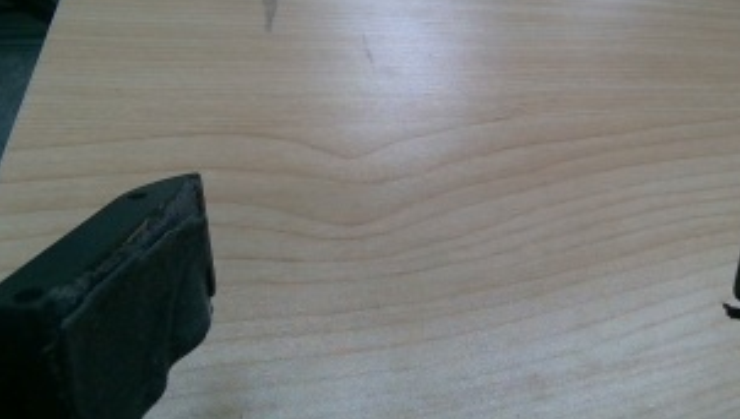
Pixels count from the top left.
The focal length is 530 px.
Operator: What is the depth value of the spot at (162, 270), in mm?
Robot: Somewhere near 76 mm.
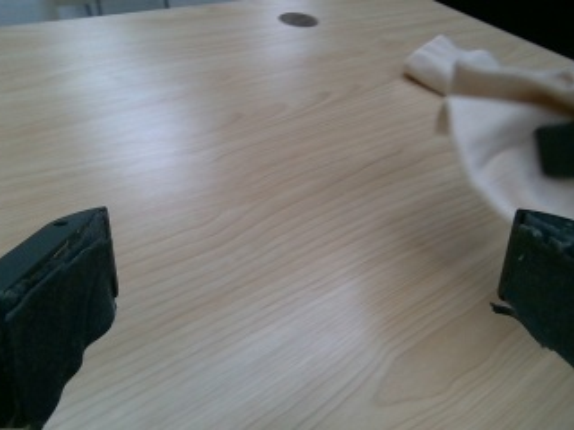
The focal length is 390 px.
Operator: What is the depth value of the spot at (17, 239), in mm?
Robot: Somewhere near 202 mm.
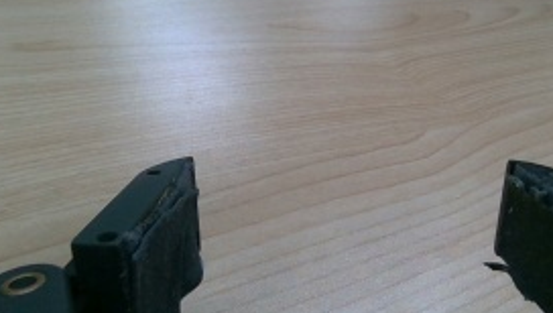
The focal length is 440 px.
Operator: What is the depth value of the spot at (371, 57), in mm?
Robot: Somewhere near 227 mm.
